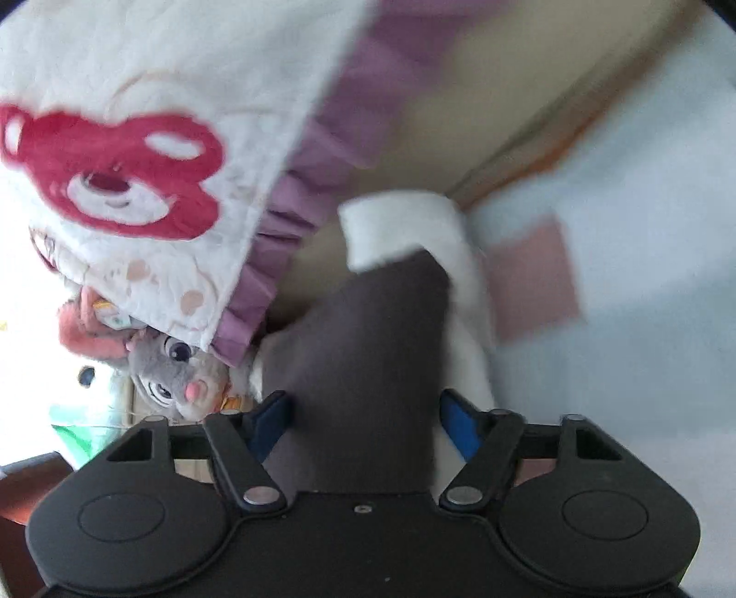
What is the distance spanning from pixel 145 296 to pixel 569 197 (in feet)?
1.580

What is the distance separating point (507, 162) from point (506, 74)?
0.064 m

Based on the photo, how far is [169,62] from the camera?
136mm

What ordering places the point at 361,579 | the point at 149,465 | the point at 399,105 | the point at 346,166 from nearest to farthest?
the point at 361,579, the point at 149,465, the point at 399,105, the point at 346,166

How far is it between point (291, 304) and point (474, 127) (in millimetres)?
366

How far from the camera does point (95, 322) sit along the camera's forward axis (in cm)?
42.2

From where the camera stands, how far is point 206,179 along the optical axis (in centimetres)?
24.9

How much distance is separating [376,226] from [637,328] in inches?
6.30

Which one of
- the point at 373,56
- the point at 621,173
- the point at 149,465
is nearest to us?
the point at 149,465

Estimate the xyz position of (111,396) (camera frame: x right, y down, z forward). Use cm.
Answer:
(-54.5, 17.5, 57.0)

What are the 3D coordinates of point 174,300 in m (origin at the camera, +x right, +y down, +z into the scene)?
(-0.246, -0.020, 0.394)

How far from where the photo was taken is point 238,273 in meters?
0.379

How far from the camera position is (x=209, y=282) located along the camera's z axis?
381mm

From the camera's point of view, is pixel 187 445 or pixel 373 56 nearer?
pixel 187 445

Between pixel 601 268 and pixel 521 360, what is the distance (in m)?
0.071

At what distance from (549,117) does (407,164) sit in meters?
0.113

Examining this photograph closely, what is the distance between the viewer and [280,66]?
15.2 cm

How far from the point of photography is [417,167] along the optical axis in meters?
0.238

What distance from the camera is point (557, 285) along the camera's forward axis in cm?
16.1

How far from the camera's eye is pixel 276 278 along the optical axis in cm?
39.3

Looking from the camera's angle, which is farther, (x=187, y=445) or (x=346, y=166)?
(x=346, y=166)

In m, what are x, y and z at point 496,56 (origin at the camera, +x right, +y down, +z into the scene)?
(0.080, -0.153, 0.143)

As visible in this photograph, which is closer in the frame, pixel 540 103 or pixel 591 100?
pixel 591 100
